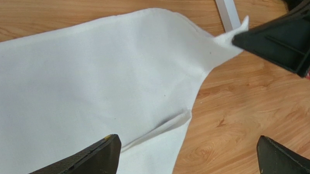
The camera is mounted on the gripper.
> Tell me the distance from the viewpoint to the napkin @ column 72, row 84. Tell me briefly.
Close to 32.0 cm.
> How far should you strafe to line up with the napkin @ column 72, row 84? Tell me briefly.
15.0 cm to the left to line up with the napkin @ column 72, row 84.
